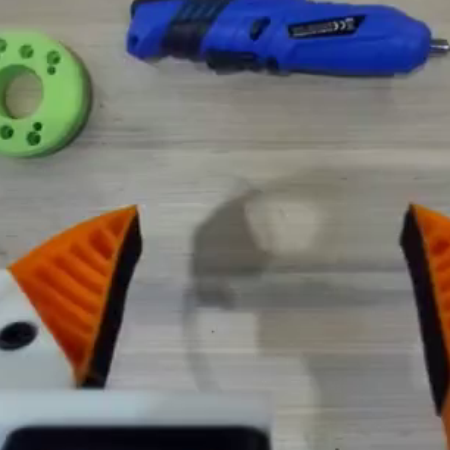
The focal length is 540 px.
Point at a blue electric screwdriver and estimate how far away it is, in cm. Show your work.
Location: (238, 30)
Endpoints: (130, 27), (433, 37)
Size in the image = sqrt((433 - 130)**2 + (37 - 27)**2) = 303 px
Real size ~ 20.2 cm
Distance from the camera = focal length * real size / size in the image = 540 * 20.2 / 303 = 36.0 cm
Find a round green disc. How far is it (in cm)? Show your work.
Location: (12, 53)
Endpoints: (22, 31), (22, 156)
Size in the image = 156 - 31 = 125 px
Real size ~ 8.7 cm
Distance from the camera = focal length * real size / size in the image = 540 * 8.7 / 125 = 37.6 cm
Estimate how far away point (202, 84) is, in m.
0.392
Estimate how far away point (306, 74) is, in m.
0.389
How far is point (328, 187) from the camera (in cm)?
38.9
